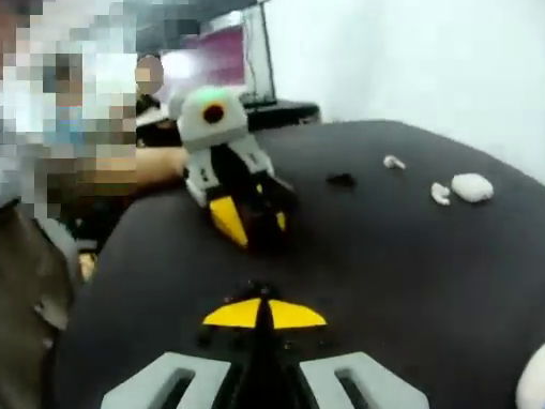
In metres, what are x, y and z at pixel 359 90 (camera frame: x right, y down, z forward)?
(0.359, -0.462, 0.793)

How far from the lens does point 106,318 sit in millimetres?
118

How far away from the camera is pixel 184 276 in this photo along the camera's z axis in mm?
159

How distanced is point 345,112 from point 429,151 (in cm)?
70.0

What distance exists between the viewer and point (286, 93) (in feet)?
5.838

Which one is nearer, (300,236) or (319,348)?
(319,348)

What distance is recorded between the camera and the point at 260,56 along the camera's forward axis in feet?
6.360

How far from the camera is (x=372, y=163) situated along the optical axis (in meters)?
0.316

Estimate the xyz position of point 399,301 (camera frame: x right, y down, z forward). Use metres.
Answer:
(0.079, 0.061, 0.115)

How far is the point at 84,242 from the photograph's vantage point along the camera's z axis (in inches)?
17.74

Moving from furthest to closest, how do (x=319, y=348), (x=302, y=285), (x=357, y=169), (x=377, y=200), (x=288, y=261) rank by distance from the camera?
(x=357, y=169)
(x=377, y=200)
(x=288, y=261)
(x=302, y=285)
(x=319, y=348)

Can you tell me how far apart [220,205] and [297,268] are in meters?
0.088

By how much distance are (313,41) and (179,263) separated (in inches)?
51.74

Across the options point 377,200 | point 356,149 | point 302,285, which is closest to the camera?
point 302,285

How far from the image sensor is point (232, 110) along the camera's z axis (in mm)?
230

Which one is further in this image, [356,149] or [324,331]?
[356,149]

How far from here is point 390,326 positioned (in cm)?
10.2

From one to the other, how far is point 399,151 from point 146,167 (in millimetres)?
429

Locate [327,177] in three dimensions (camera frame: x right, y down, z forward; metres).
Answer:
(0.072, -0.035, 0.289)

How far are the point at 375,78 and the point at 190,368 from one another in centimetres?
89.1

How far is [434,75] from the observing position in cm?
41.0

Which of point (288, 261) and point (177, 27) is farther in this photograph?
point (177, 27)

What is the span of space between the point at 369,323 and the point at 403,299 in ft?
0.094
